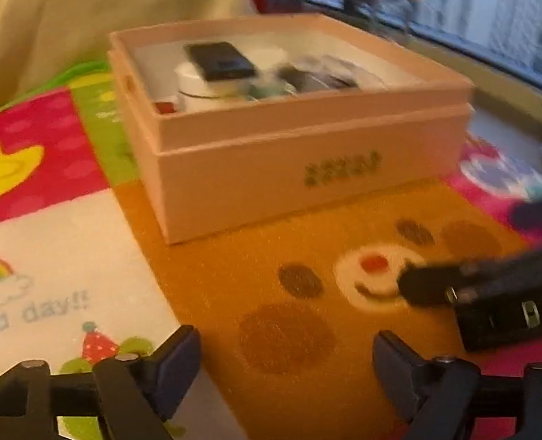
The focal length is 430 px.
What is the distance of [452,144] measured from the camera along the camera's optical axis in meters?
0.261

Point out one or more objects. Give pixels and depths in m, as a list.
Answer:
- white round container (198, 90): 0.299 m
- pink cardboard box (307, 177): 0.223 m

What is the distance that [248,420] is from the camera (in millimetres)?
141

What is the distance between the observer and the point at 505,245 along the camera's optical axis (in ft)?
0.733

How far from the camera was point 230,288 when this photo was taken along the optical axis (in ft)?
0.630

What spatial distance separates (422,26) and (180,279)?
2551 mm

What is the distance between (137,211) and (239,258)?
0.230 feet

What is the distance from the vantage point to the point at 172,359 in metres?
0.109

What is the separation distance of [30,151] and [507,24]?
7.661ft

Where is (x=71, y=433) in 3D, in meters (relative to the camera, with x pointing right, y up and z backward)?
(-0.071, -0.074, -0.127)

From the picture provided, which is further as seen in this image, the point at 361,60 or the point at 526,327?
the point at 361,60

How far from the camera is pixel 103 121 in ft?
1.070

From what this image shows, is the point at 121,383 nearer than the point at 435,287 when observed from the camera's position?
Yes

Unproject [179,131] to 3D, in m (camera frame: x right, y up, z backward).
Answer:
(-0.039, 0.038, -0.181)

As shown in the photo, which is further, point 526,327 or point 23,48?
point 23,48

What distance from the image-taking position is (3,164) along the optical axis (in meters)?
0.274

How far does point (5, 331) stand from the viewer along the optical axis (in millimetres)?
160

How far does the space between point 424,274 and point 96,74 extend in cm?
39.0
